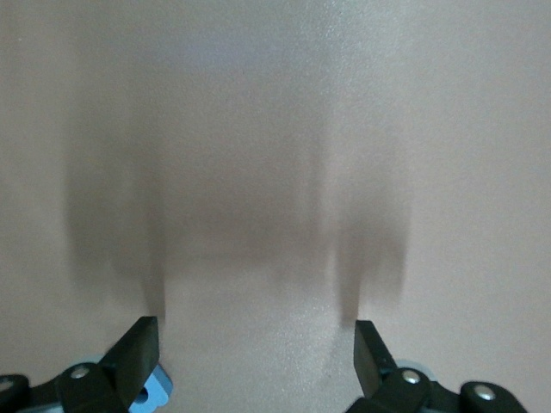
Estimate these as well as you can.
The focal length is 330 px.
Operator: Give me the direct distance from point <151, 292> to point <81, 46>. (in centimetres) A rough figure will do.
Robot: Roughly 12 cm in a straight line.
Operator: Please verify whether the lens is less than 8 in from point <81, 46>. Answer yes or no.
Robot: yes
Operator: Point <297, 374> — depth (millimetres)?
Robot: It's 165 mm away.
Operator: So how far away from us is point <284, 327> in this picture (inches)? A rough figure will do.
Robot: Roughly 6 in.
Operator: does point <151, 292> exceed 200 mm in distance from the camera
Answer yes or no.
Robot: no
